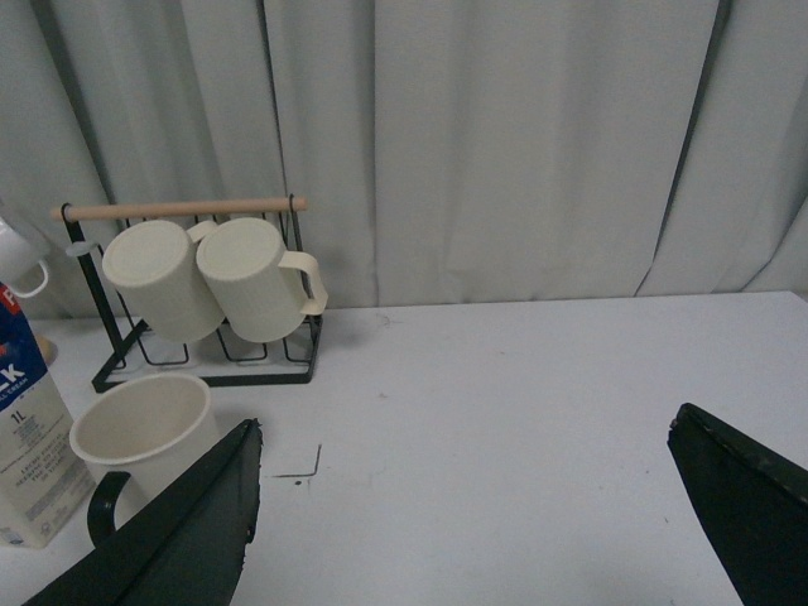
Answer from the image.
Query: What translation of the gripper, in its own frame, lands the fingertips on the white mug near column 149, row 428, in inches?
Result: 8.5 inches to the left, 8.5 inches down, 8.9 inches forward
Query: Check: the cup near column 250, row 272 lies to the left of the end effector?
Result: yep
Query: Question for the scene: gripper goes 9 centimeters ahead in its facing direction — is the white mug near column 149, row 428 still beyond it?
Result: yep
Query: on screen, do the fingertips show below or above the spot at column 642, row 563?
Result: above
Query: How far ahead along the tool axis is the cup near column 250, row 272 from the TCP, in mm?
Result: approximately 300 millimeters
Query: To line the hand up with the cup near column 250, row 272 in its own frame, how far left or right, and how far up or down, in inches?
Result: 5.4 inches to the left, 4.4 inches down
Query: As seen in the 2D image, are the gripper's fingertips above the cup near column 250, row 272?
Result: nope
